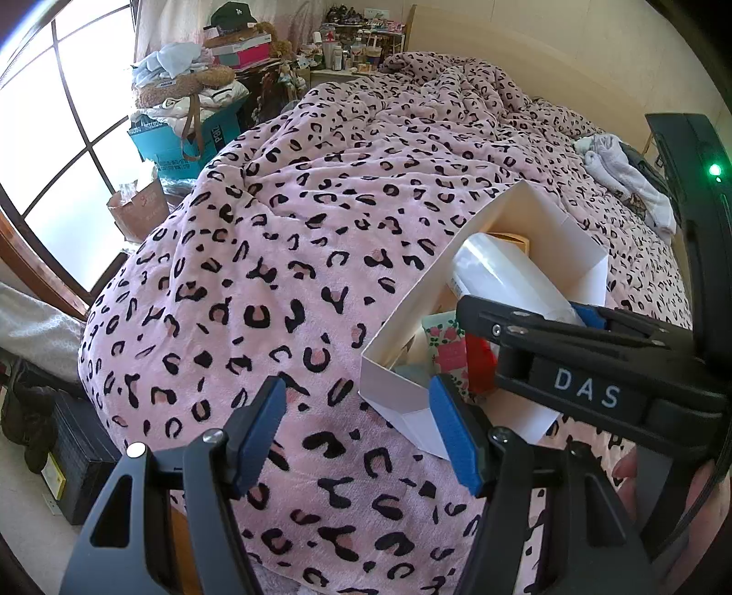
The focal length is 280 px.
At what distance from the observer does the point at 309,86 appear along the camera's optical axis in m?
1.281

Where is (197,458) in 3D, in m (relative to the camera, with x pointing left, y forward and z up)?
(0.046, 0.062, -0.043)

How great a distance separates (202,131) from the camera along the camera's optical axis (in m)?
0.735

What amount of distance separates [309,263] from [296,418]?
198mm

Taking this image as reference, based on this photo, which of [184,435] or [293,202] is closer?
[184,435]

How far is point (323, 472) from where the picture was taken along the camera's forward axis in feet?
0.816

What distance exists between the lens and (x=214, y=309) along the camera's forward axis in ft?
1.102

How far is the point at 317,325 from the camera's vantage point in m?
0.339

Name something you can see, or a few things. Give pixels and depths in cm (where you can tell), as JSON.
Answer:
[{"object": "window", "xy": [60, 151]}, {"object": "leopard-print blanket", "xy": [320, 220], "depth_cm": 40.3}]

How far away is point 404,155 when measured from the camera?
1.762ft

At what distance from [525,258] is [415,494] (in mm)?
255

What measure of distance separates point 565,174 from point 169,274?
1.035 m

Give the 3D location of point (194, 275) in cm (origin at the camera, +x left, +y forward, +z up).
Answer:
(22.8, 34.5, 4.3)

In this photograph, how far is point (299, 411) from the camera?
286 millimetres

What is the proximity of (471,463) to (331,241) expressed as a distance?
354 millimetres

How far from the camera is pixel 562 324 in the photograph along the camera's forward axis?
3.17 inches

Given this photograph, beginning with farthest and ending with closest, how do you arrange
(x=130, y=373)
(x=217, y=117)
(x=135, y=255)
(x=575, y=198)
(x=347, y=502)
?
(x=217, y=117)
(x=575, y=198)
(x=135, y=255)
(x=130, y=373)
(x=347, y=502)

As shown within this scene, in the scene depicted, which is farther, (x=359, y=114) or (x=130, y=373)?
(x=359, y=114)
